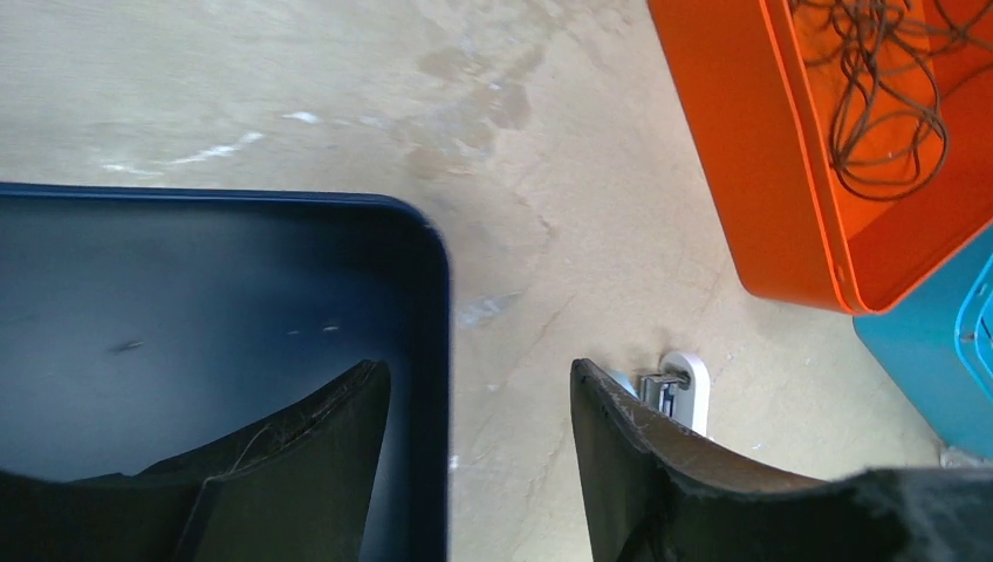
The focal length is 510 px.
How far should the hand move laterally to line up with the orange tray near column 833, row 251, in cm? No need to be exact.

Right 15 centimeters.

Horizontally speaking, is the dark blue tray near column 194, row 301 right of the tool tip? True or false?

False.

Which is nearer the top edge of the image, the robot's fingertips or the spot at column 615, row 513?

The robot's fingertips are closer to the top edge than the spot at column 615, row 513.

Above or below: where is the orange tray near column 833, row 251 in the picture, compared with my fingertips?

The orange tray near column 833, row 251 appears above the fingertips in the picture.

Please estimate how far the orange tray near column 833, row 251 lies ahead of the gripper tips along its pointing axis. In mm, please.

70 millimeters.

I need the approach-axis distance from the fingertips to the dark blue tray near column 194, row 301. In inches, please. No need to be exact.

1 inch.

